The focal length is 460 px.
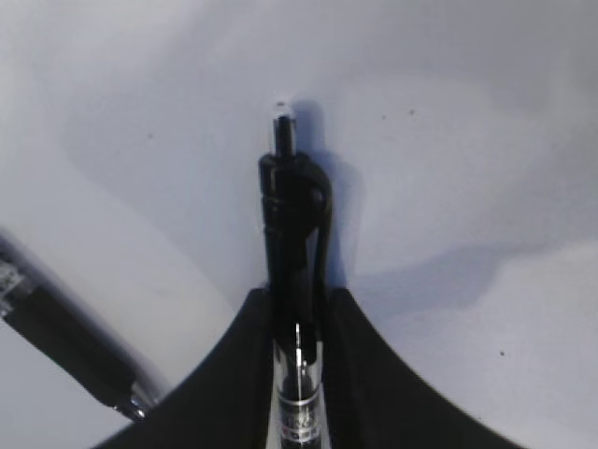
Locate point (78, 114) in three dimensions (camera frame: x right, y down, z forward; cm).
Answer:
(-5.1, -2.1, 10.6)

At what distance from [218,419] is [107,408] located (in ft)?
0.333

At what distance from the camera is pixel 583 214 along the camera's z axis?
0.103m

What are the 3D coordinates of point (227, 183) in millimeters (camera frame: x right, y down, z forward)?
(-17, -5, 109)

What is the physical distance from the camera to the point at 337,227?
0.111 m

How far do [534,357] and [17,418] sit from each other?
16.4 centimetres

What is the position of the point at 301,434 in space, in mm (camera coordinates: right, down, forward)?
(0, 62, 126)

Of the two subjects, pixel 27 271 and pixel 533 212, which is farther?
pixel 27 271

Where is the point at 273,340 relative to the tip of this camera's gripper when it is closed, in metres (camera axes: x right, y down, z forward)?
(-0.005, 0.006, -0.012)

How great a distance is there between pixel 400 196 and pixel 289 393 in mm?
59

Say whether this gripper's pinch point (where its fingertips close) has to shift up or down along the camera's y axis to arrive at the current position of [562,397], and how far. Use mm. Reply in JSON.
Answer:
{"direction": "down", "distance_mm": 26}

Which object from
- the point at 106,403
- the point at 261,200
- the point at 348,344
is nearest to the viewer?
the point at 348,344

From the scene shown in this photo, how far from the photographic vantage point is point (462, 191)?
0.340 ft

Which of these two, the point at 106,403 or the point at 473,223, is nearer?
the point at 473,223

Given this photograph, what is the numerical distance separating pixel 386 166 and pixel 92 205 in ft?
0.241

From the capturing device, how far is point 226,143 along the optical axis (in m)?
0.105

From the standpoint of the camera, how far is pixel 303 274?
10.7 centimetres

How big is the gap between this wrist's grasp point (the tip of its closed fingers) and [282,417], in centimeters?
3.2

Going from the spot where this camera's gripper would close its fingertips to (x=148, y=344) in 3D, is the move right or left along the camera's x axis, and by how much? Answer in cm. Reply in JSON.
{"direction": "left", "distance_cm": 4.3}

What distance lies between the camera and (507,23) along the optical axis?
3.49 inches

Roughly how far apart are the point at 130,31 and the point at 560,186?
3.85 inches

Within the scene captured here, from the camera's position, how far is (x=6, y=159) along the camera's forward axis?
0.114 metres

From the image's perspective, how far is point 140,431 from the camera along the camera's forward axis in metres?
0.063

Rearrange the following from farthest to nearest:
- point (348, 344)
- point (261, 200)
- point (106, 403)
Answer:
1. point (106, 403)
2. point (261, 200)
3. point (348, 344)

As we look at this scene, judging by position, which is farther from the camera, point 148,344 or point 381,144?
point 148,344

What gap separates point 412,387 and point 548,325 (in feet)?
0.198

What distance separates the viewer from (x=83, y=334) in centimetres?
13.0
